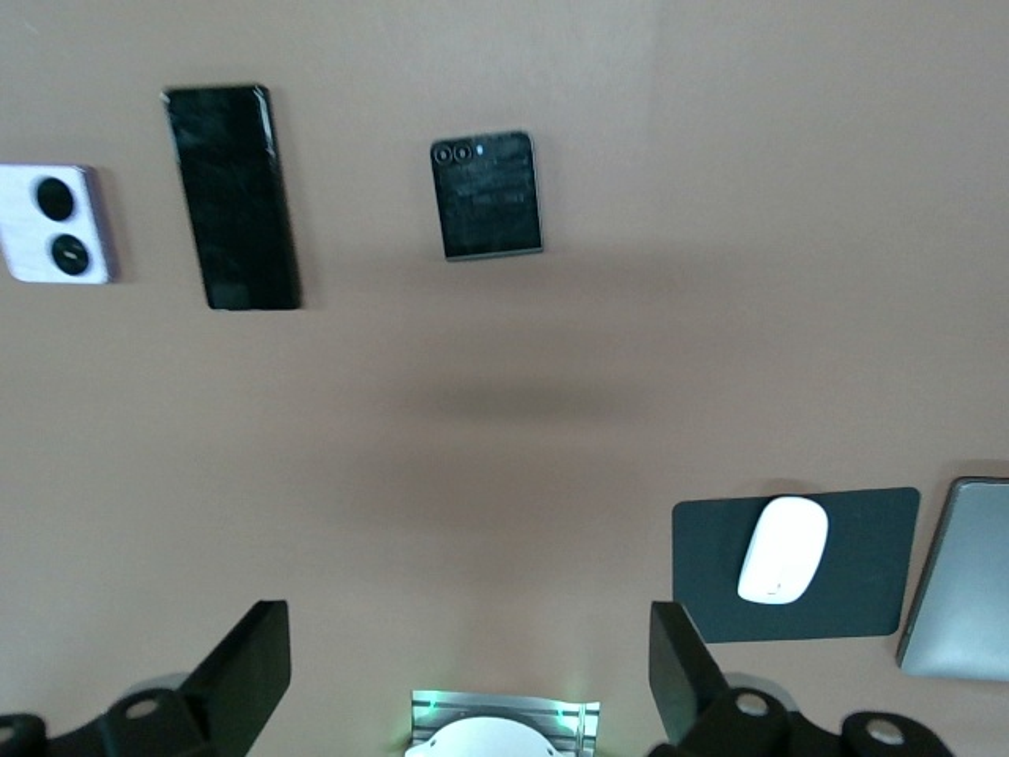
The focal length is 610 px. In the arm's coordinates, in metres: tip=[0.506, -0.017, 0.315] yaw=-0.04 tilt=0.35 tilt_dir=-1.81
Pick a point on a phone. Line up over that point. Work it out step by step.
Phone: at (223, 125)
Spot straight below the gripper: (523, 289)
Error right in the picture ≈ -0.205 m
Error up in the picture ≈ 0.119 m
Picture right, in the arm's axes = (cos(yaw), sin(yaw)) = (cos(-0.04), sin(-0.04)) = (0.999, -0.040)
Picture up, in the arm's axes = (-sin(yaw), cos(yaw)) = (0.040, 0.999)
Move = error right × picture right + error up × picture up = -0.205 × (0.999, -0.040) + 0.119 × (0.040, 0.999) = (-0.200, 0.127) m
Target = tip + move = (0.506, -0.017) + (-0.200, 0.127) = (0.306, 0.110) m
Length of the move = √((-0.200)² + 0.127²) = 0.237 m
Lined up to begin with (within 0.02 m)? 0.237 ≥ 0.02, so no
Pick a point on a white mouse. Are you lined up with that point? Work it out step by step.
White mouse: at (790, 535)
Spot straight below the gripper: (523, 289)
Error right in the picture ≈ 0.222 m
Error up in the picture ≈ -0.206 m
Picture right, in the arm's axes = (cos(yaw), sin(yaw)) = (cos(-0.04), sin(-0.04)) = (0.999, -0.040)
Picture up, in the arm's axes = (-sin(yaw), cos(yaw)) = (0.040, 0.999)
Move = error right × picture right + error up × picture up = 0.222 × (0.999, -0.040) + (-0.206) × (0.040, 0.999) = (0.214, -0.215) m
Target = tip + move = (0.506, -0.017) + (0.214, -0.215) = (0.720, -0.232) m
Length of the move = √(0.214² + (-0.215)²) = 0.303 m
Lined up (within 0.02 m)? 0.303 ≥ 0.02, so no
